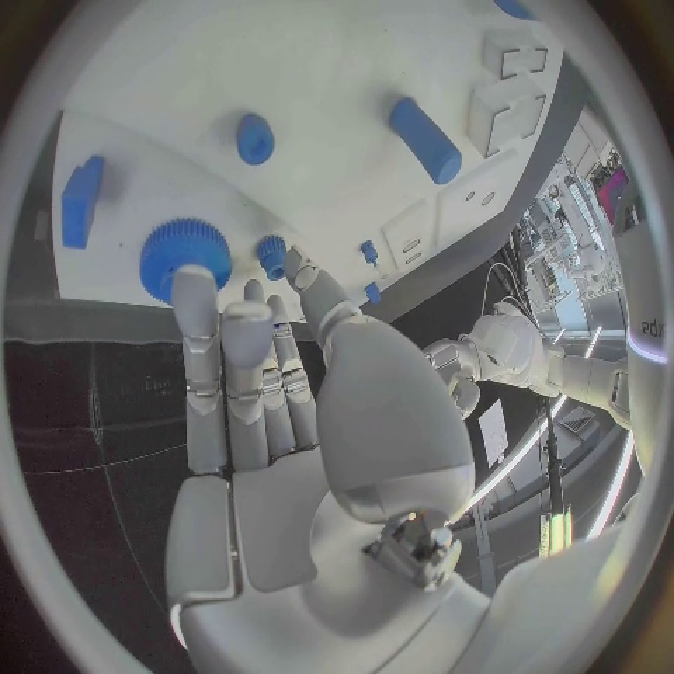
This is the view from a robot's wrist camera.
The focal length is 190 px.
1. The small blue gear at column 270, row 253 is how far from the camera?
~5.1 in
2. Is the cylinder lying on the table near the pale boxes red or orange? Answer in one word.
Blue.
3. Tell me how far into the scene the large blue gear at column 186, row 253 sits, measured from the camera.
~3.5 in
4. Using depth, how far is the small blue gear at column 270, row 253 from pixel column 236, row 179?
~2.0 in
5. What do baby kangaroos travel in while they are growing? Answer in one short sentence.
Baby kangaroos travel in their mother's pouch.
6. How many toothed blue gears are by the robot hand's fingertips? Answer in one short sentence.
There are two toothed blue gears by the fingertips.
7. For the log: distance between pixel column 320, row 198 and the large blue gear at column 186, row 253?
~3.7 in
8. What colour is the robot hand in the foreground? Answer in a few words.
Light grey and white.
